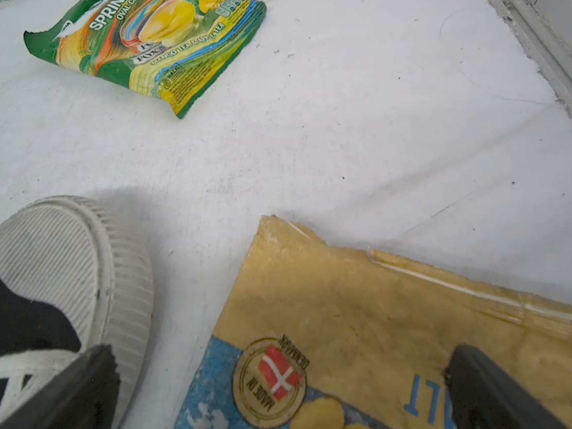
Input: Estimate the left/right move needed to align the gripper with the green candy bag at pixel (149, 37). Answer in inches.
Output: left: 4.2 in
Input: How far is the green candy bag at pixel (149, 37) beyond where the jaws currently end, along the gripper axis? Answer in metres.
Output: 0.220 m
